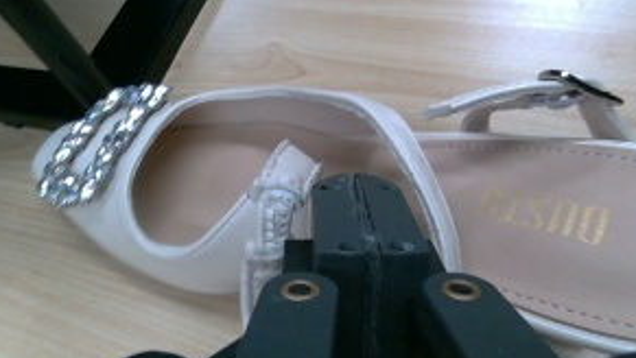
point (420,16) distance from lens (inches) ... 9.3
camera depth of point (374,60) (inches) ... 8.9
spatial distance point (3,308) to point (374,60) (inches) ... 7.7
